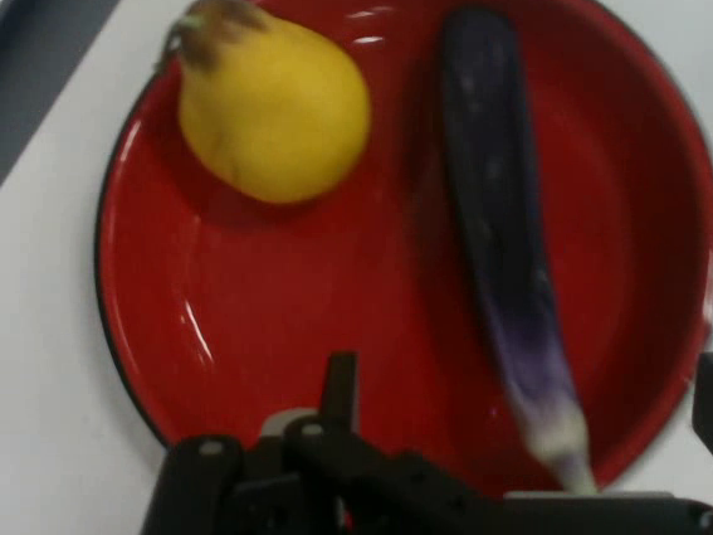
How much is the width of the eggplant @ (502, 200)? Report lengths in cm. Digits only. 3.1
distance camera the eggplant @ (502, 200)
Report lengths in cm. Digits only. 31.3
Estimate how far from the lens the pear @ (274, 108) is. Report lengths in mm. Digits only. 281
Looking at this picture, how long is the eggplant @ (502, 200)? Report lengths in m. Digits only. 0.194
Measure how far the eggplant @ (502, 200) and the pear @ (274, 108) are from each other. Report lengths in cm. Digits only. 9.9
